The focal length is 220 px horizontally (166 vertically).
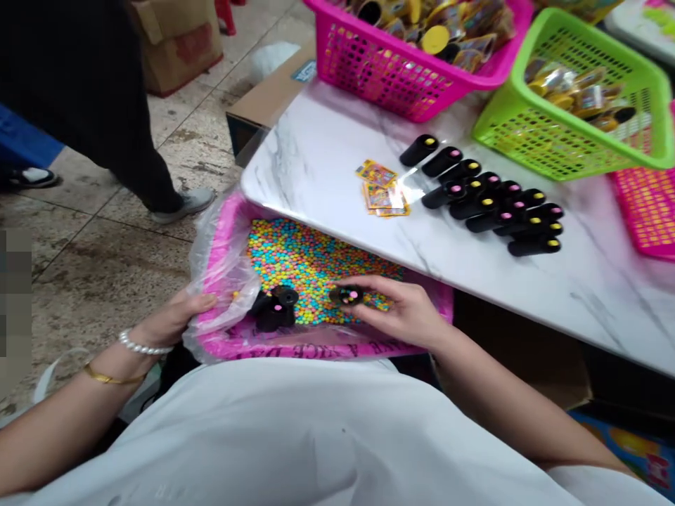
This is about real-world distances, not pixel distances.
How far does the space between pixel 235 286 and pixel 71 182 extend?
3.688 ft

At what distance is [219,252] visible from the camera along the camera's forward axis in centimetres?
22.8

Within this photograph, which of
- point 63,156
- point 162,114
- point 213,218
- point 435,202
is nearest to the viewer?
point 213,218

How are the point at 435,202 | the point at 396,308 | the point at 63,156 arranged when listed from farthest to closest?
the point at 63,156 > the point at 435,202 > the point at 396,308

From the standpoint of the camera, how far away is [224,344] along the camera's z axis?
21.6 centimetres

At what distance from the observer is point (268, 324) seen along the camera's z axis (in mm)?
277

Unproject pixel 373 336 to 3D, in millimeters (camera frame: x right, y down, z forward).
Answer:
(47, 154, 317)

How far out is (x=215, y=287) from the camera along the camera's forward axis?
227mm

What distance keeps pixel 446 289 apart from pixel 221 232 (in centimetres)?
34.9

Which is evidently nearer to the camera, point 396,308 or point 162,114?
point 396,308

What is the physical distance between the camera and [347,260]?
1.240ft

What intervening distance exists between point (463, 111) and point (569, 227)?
30.0cm

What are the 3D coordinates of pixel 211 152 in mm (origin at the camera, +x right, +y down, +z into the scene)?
(-587, -618, 947)

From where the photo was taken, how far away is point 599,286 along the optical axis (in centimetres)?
38.6

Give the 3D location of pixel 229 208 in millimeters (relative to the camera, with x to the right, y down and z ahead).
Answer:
(-125, -67, 237)

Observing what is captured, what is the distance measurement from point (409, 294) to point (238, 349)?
19.5 cm

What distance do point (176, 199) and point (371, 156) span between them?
71.2cm

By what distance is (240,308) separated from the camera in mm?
229

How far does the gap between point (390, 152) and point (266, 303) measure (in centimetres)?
32.2

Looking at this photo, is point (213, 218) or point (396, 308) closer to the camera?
point (213, 218)

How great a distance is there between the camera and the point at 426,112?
324 millimetres

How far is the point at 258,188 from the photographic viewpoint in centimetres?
24.1
